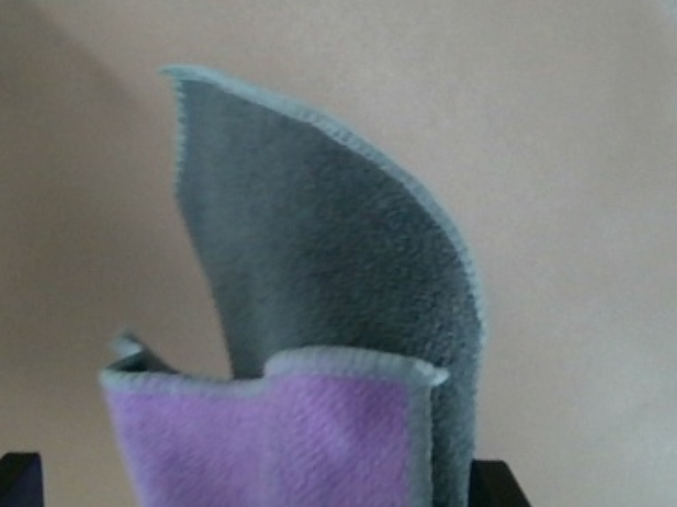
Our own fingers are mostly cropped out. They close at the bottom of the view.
| the towel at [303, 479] fingertip range | 1.2 cm |
